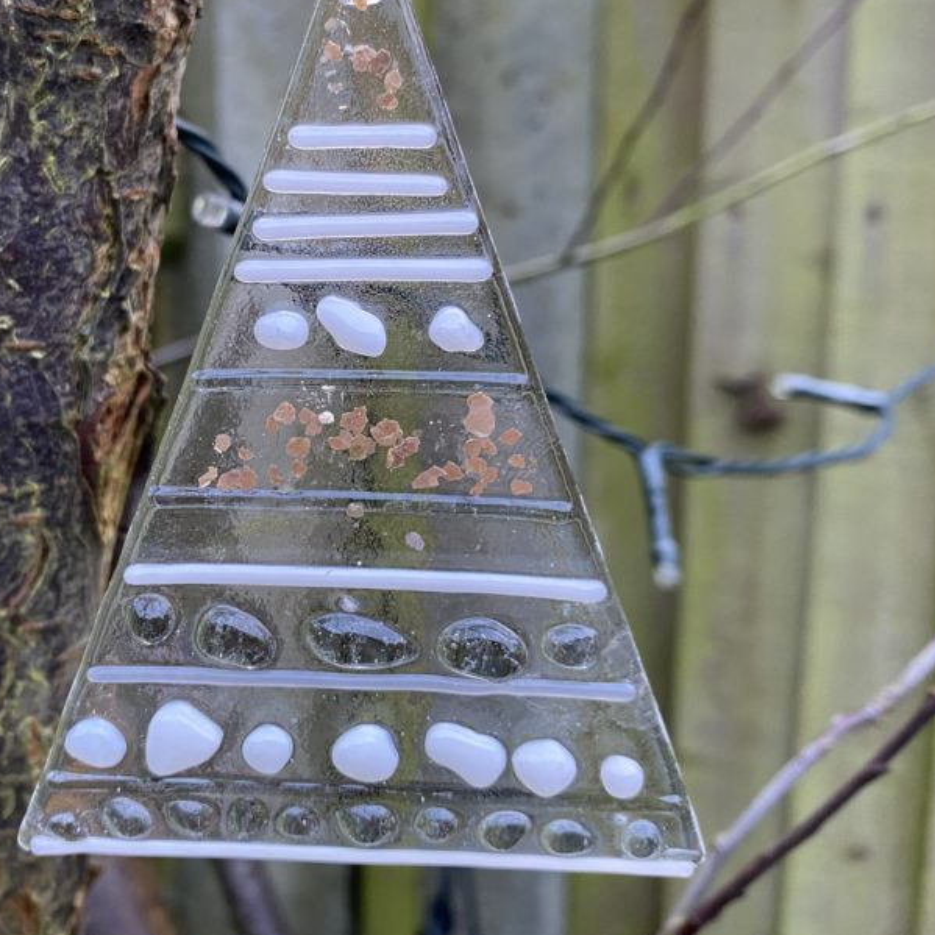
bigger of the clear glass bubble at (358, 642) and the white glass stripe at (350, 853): the white glass stripe
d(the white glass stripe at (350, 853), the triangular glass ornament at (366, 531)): 0.04 metres
